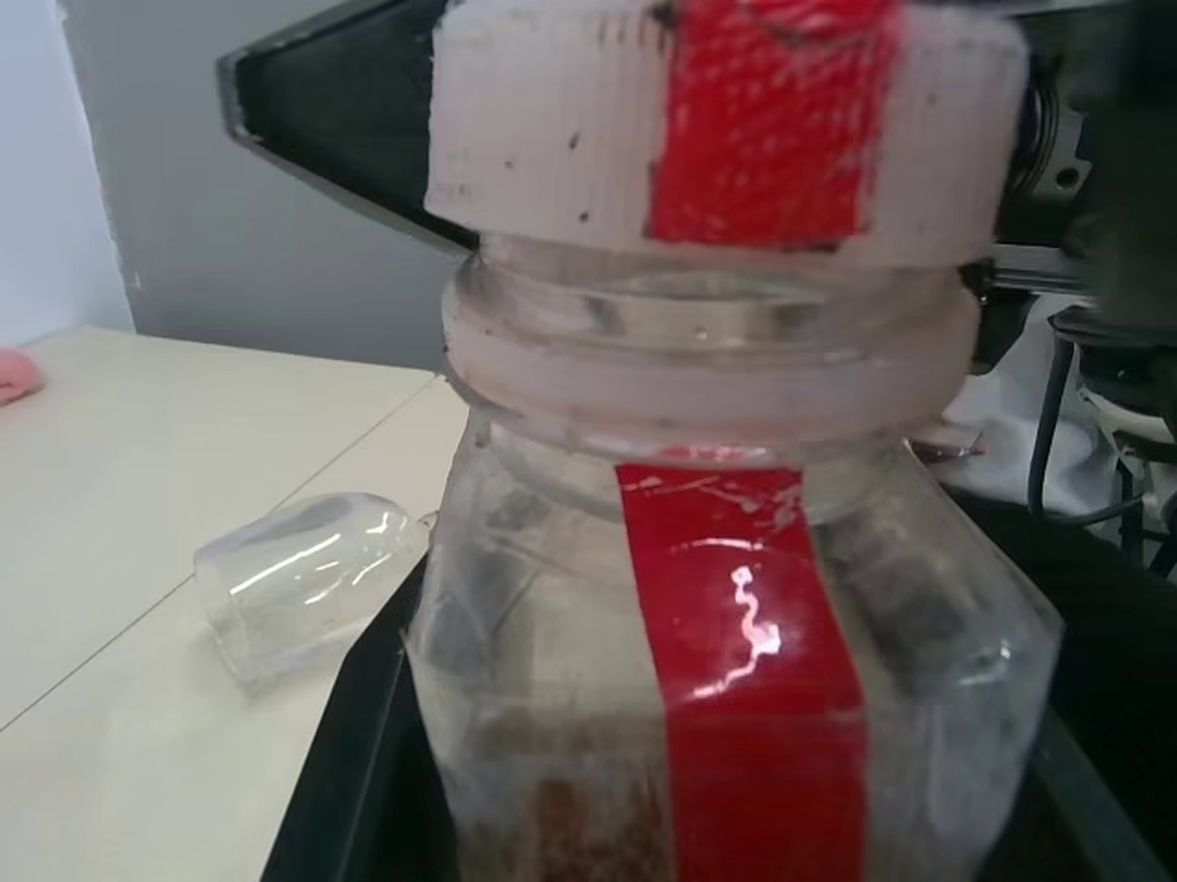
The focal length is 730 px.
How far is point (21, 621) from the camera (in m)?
0.32
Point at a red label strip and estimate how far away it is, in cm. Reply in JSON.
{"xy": [778, 81], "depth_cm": 5.3}
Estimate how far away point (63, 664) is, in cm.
29.8
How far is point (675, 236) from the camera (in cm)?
7.1
